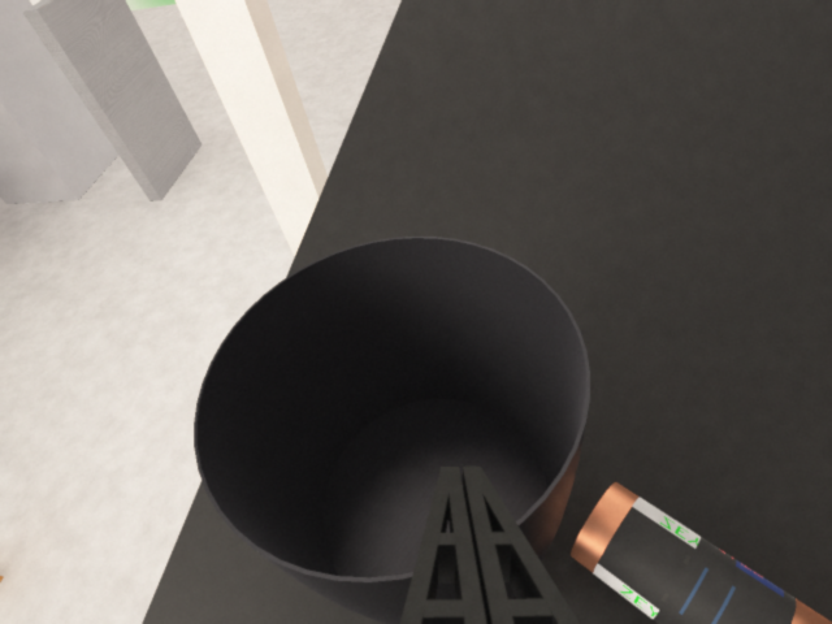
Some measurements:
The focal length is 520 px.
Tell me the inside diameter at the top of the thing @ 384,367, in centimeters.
18.3

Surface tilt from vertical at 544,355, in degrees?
3

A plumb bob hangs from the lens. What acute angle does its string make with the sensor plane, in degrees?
48

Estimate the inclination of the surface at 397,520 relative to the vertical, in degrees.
90

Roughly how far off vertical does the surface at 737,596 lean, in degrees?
87

